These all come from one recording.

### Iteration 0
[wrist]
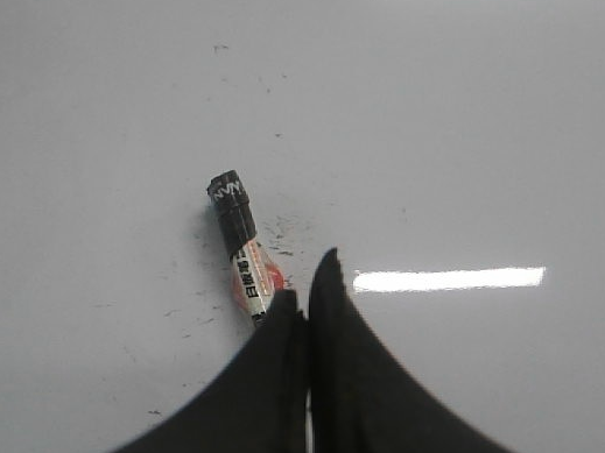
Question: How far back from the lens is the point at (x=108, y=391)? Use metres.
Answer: 0.330

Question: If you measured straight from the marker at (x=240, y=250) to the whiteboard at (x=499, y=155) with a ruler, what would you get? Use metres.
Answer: 0.165

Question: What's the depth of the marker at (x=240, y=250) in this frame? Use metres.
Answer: 0.314


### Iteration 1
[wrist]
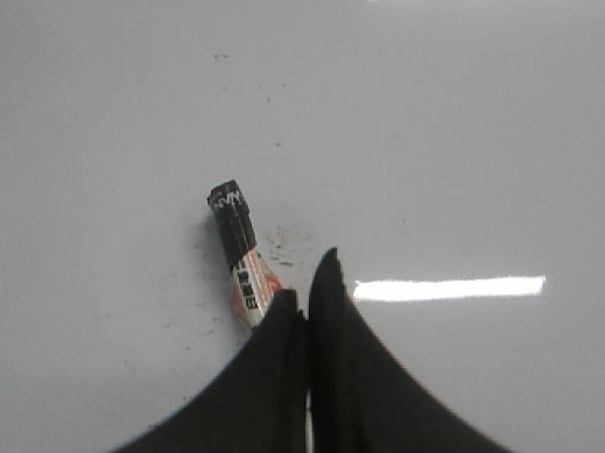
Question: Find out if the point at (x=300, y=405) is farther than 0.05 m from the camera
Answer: yes

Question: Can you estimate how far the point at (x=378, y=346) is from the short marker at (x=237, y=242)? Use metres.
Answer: 0.232


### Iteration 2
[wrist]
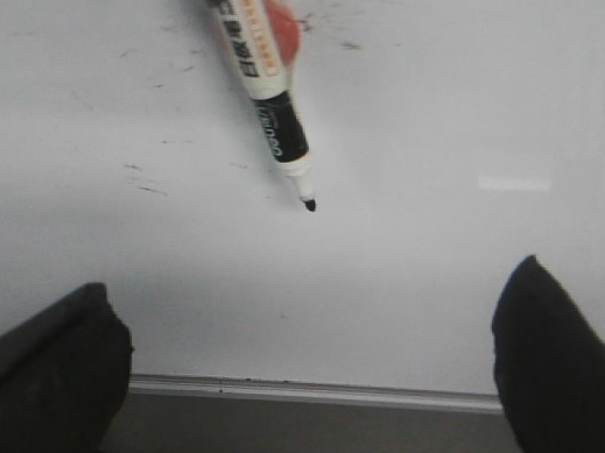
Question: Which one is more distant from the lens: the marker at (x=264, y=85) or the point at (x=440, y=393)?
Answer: point at (x=440, y=393)


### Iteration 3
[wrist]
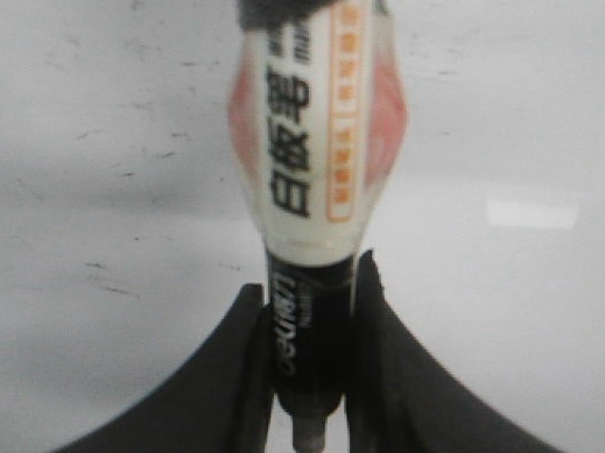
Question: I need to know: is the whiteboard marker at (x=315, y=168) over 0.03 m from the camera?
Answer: yes

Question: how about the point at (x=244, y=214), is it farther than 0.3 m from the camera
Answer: no


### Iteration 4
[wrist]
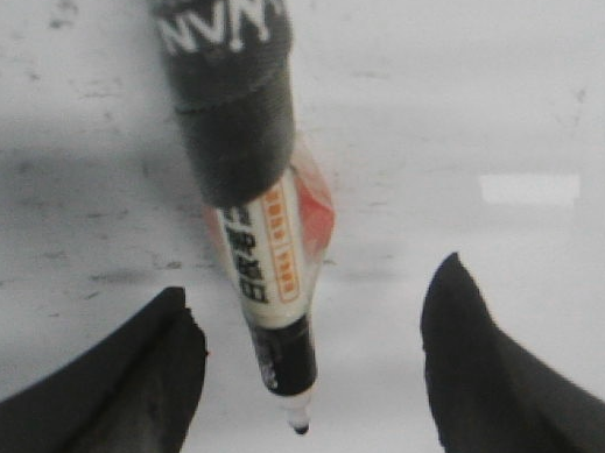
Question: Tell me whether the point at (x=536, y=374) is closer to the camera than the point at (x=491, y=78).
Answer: yes

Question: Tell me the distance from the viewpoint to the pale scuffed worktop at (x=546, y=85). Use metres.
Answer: 0.112

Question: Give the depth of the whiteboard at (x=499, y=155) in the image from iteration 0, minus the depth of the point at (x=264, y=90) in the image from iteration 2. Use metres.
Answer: 0.145

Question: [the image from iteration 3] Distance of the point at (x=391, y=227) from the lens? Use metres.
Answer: 0.184


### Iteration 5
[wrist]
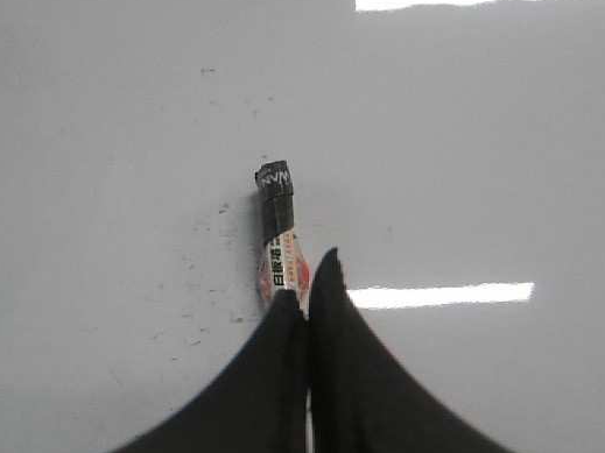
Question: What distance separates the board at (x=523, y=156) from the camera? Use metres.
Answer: 0.353

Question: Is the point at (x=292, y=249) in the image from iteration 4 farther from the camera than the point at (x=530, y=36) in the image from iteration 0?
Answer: no

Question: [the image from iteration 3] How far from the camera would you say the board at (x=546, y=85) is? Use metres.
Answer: 0.149

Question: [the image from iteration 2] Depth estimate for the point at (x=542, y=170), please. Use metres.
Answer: 0.245

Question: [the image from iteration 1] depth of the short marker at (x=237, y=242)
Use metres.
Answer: 0.317

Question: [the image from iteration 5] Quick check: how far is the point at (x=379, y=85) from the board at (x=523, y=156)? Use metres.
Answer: 0.100

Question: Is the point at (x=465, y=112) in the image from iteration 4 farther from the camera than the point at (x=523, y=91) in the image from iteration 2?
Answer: no

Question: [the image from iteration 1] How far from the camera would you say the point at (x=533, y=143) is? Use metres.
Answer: 0.348

